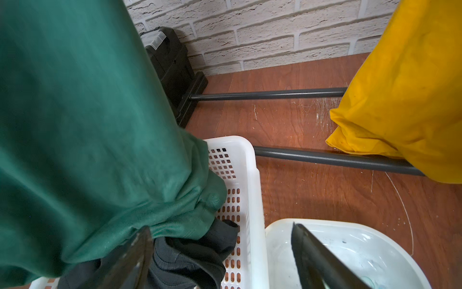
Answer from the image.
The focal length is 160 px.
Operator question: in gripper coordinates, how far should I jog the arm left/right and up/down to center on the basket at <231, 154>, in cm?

1.3 centimeters to the right / 5.4 centimeters down

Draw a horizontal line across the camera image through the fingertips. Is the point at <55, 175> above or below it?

above

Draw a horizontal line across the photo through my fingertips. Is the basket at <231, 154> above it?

yes

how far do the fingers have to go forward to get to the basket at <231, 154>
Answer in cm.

~17.8 centimeters

